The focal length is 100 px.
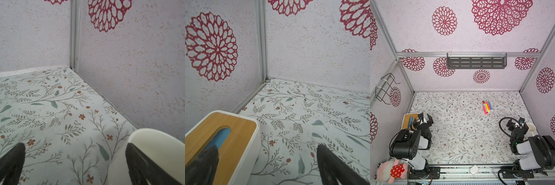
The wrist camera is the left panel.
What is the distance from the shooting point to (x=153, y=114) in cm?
29.6

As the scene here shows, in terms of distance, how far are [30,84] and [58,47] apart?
235mm

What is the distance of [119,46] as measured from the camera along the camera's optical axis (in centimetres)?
33.0

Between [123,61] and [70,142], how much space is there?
259 millimetres

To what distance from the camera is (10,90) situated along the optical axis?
30.9 centimetres

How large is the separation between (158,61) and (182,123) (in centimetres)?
13.1

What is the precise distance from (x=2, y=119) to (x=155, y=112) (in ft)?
1.254

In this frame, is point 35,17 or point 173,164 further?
point 35,17

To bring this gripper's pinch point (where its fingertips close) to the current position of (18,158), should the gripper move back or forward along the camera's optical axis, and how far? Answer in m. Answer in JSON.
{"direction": "back", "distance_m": 0.017}

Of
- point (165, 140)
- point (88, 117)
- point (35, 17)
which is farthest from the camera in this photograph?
point (35, 17)

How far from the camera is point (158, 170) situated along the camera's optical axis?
72mm

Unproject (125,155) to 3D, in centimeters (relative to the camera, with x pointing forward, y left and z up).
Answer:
(10.3, -3.0, -5.4)

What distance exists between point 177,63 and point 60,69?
0.406 m

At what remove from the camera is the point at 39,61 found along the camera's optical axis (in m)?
0.465

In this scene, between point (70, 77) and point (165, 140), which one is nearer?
point (165, 140)

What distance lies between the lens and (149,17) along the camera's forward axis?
0.827ft

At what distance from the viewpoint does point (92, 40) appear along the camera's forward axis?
0.423 meters

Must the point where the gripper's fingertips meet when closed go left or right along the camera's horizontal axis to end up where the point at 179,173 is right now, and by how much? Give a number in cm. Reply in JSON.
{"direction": "right", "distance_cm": 12.1}

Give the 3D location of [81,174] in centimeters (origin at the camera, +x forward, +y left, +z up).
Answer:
(17.4, 2.0, -12.8)

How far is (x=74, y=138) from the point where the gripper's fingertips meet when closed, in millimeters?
137

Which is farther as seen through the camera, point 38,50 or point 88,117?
point 38,50

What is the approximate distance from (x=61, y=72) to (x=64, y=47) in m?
0.136

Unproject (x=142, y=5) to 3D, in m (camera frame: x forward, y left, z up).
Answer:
(0.257, -0.113, 0.188)

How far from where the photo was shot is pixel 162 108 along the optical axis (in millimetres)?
276

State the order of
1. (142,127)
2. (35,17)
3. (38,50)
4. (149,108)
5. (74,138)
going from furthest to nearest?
(38,50) → (35,17) → (142,127) → (149,108) → (74,138)

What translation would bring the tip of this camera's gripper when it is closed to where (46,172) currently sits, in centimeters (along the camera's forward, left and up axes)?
(7.0, 6.0, -7.7)

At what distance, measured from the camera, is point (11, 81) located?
34.8 centimetres
